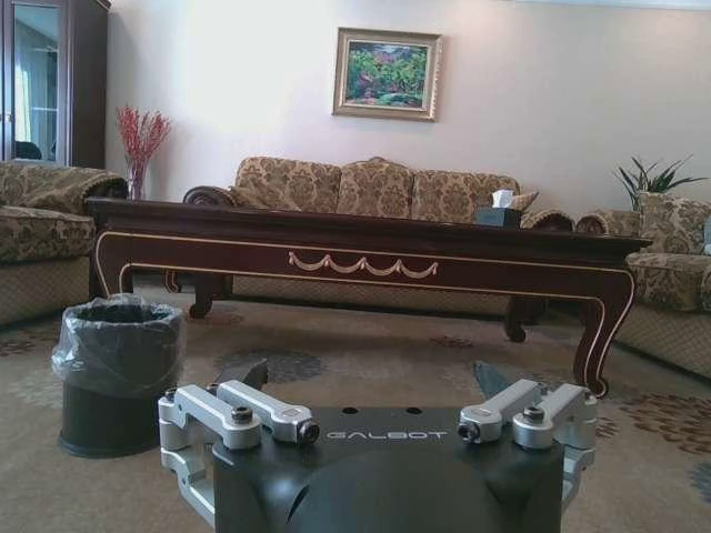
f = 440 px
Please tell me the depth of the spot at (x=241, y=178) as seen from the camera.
10.2 feet
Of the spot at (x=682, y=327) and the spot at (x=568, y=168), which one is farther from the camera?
the spot at (x=568, y=168)
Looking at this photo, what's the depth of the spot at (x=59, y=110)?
9.8 feet
